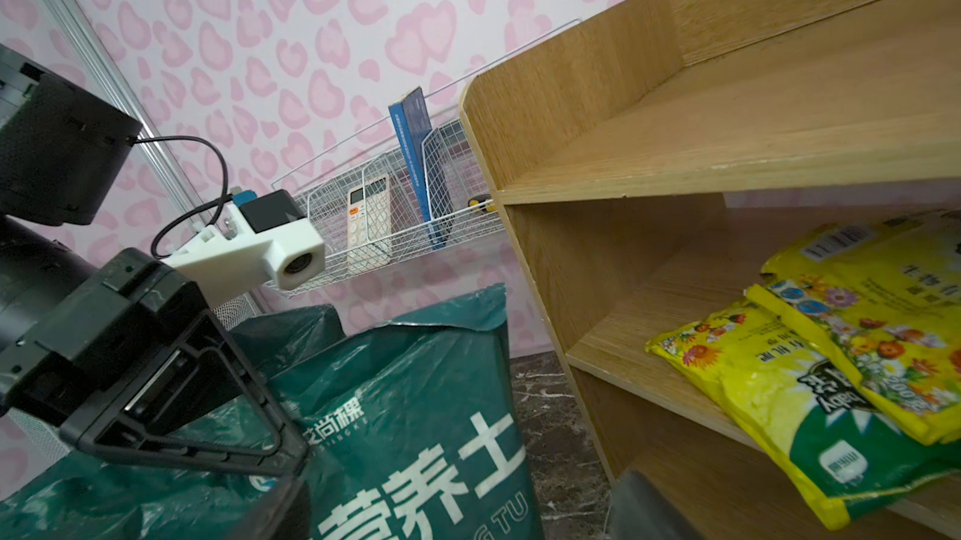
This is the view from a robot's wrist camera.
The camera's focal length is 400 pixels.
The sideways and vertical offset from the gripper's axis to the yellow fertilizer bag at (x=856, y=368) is 18.9 cm right and 3.6 cm down.
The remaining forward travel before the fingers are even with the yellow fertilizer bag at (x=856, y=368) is 9.0 cm.
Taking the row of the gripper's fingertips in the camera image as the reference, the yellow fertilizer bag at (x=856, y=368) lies above it.
